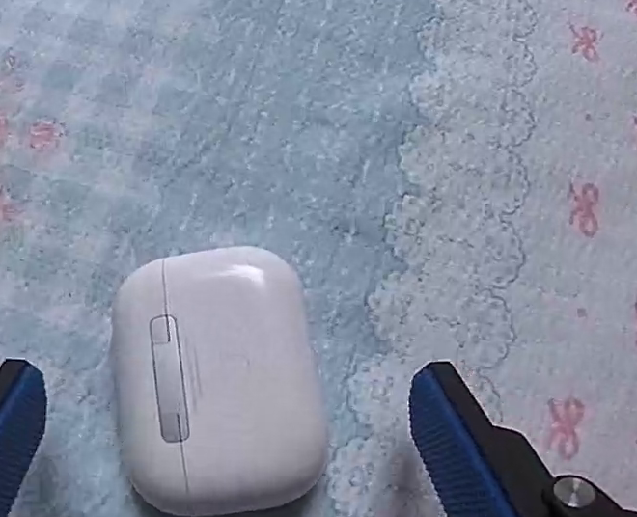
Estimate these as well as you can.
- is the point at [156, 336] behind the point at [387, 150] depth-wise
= no
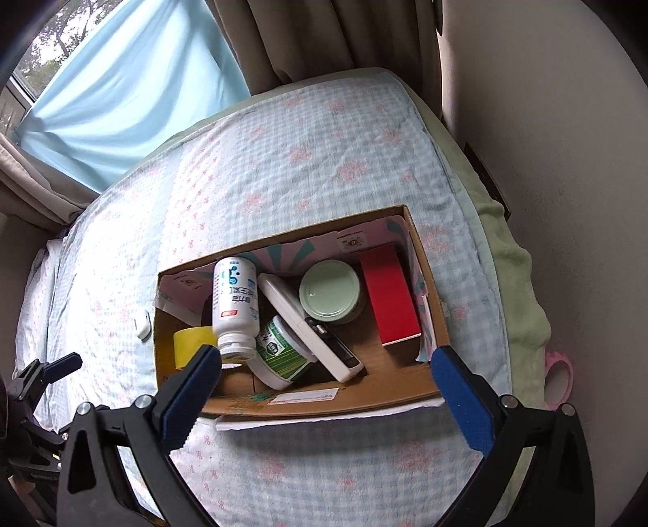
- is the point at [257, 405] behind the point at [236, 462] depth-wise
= no
